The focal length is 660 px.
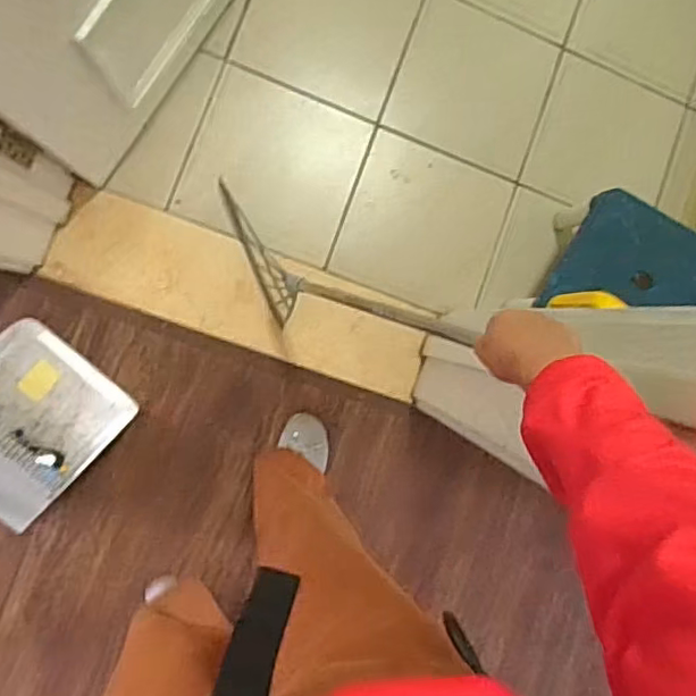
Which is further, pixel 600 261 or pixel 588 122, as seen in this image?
pixel 588 122

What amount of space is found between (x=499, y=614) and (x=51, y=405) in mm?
856

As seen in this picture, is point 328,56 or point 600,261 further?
point 328,56

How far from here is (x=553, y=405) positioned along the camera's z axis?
42.7cm

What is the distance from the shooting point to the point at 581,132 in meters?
1.24

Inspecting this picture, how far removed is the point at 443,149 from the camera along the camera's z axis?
1221 millimetres

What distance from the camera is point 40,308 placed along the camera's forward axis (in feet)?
3.79

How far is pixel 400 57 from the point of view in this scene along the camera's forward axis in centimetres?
122.6

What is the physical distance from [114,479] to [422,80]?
0.93m

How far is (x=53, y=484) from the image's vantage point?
1106 millimetres

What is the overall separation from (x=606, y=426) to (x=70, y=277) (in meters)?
1.01

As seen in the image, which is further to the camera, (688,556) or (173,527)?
(173,527)

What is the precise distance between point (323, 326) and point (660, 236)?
594mm

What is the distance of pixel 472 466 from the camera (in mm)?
1192

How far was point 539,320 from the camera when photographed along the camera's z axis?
53.6cm

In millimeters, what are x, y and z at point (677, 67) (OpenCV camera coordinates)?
(668, -569, 1244)

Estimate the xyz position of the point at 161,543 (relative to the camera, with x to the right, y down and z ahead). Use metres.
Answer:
(-0.316, 0.332, 1.190)

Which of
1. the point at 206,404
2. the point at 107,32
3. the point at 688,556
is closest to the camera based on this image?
the point at 688,556

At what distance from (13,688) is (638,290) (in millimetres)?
1238

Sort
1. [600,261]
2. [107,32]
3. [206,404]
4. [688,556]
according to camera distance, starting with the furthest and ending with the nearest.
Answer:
[206,404] → [600,261] → [107,32] → [688,556]

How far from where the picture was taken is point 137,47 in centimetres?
90.4

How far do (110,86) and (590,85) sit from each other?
887 millimetres

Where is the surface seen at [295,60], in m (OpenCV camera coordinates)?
(-0.095, -0.530, 1.181)
